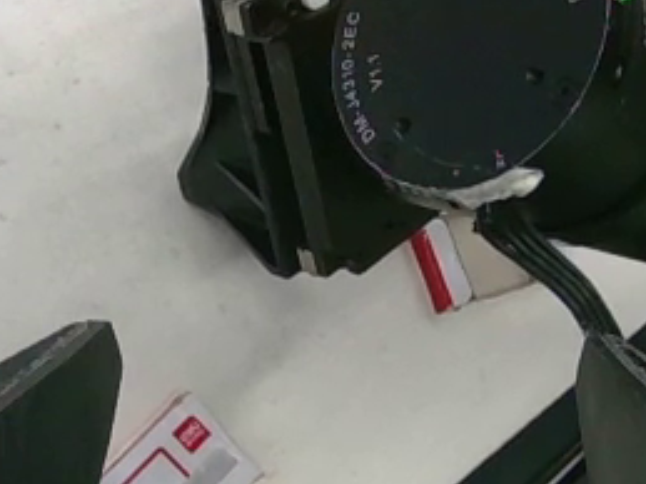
- Depth of the spot at 542,410 from the viewer in centimetres? Roughly is fine.
= 41
- Let me know the depth of the spot at 500,477. Answer in centimetres. Roughly is fine.
= 40
- how far is the spot at 410,143 from the spot at 405,213 in real life
Answer in centimetres. Roughly is fine.
= 13
- whats closer to the camera the spot at 410,143 or the spot at 405,213
= spot at 410,143
